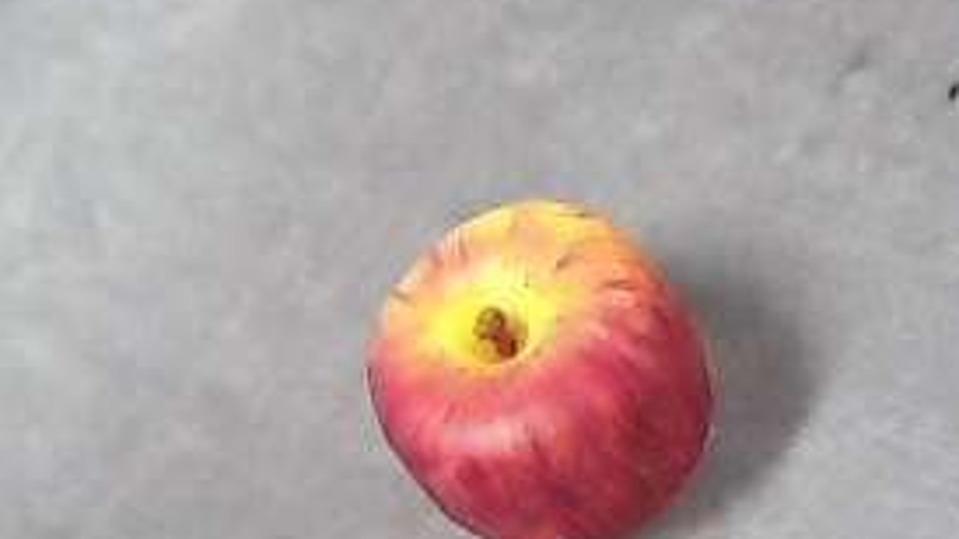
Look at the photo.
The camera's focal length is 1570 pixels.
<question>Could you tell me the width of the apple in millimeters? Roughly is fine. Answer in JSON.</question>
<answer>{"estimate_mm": 73}</answer>
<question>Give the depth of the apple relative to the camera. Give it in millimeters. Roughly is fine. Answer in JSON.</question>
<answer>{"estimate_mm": 315}</answer>
